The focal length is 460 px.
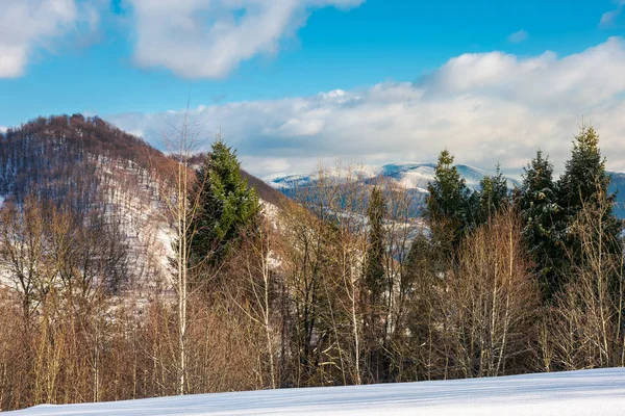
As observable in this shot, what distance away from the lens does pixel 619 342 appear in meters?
16.2

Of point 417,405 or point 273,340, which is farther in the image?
point 273,340

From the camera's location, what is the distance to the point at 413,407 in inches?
140

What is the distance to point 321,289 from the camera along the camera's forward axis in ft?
71.1

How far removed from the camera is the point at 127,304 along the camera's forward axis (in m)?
25.8

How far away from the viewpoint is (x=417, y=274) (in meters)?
24.2

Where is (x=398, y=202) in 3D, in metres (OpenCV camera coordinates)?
(4.69, -0.31, 25.08)

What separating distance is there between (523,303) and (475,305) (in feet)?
8.74

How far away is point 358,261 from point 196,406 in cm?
1613

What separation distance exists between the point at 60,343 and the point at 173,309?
220 inches

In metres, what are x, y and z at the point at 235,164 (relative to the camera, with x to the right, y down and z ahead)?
(-4.20, -2.37, 25.20)

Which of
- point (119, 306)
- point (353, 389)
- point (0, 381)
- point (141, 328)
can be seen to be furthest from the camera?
point (119, 306)

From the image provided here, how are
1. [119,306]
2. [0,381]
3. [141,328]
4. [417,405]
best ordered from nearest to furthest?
[417,405]
[0,381]
[141,328]
[119,306]

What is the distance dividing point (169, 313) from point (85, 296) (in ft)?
24.6

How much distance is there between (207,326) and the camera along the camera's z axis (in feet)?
48.9

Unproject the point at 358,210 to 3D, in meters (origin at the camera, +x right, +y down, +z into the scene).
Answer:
(2.20, 0.12, 21.81)

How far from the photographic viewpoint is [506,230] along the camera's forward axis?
64.3 ft

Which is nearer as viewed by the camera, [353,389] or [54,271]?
[353,389]

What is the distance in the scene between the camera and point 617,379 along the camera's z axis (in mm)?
4348

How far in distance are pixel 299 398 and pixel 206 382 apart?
33.9 ft

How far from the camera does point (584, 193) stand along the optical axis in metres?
22.5

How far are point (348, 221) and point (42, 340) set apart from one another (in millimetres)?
12459

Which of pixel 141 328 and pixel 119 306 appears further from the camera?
pixel 119 306
